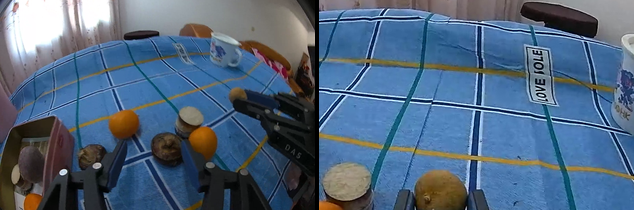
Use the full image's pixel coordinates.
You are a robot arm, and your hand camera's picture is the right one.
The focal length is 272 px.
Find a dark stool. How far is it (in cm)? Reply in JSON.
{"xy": [558, 18], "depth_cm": 167.6}
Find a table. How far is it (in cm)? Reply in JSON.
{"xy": [524, 133], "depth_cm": 24.8}
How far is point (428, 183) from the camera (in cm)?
11.7
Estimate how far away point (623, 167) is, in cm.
20.9
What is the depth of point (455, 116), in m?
0.268
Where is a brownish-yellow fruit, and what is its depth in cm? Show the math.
Location: (439, 198)
Edge pixels: (414, 202), (468, 195)
Apparent size = sqrt((468 - 414)**2 + (202 - 195)**2) = 54 px
Physical size ~ 2.3 cm
Depth = focal length * physical size / apparent size = 272 * 2.3 / 54 = 11.6 cm
